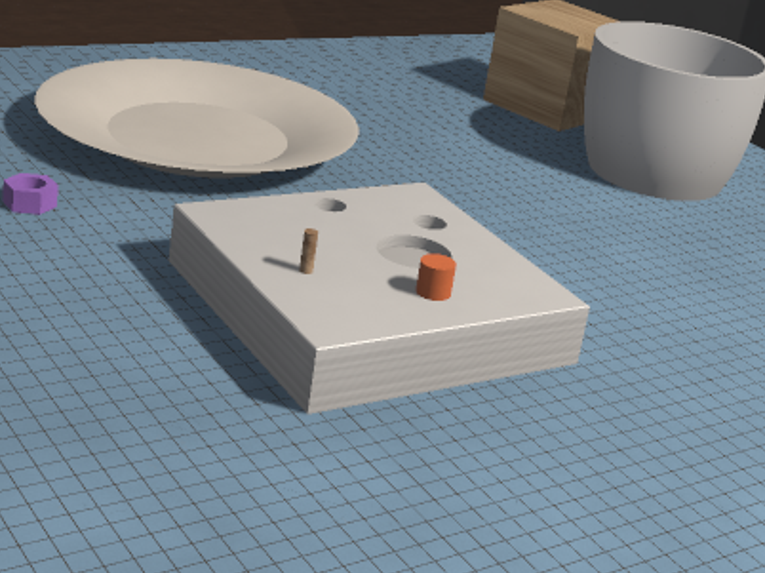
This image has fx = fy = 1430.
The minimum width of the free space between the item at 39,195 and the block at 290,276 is 6.4 cm.
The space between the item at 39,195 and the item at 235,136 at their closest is 2.9 cm.
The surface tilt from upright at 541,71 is 0 degrees.
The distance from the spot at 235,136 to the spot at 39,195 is 13.4 cm.
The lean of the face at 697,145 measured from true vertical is 7 degrees.
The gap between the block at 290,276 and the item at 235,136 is 4.5 cm.
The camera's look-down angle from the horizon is 26 degrees.
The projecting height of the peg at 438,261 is 1.3 cm.
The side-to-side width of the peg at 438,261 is 1.4 cm.
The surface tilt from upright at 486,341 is 0 degrees.
